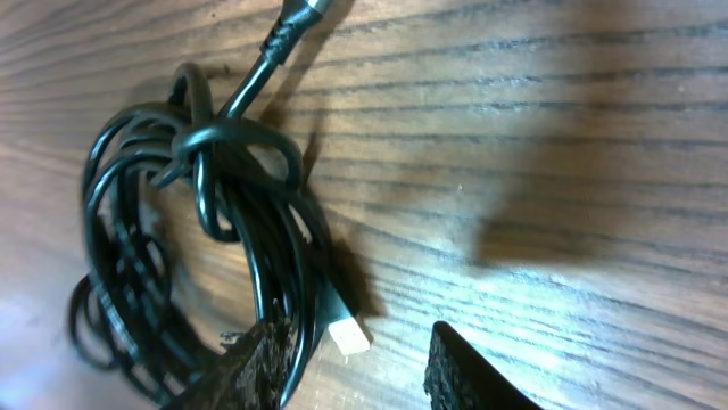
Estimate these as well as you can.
Compared with the fingertips, the pale rectangular connector sits off to the side by 0.4 cm to the left.
In the gripper's forward direction, the gap from the tips to the pale rectangular connector measures 3.4 cm.
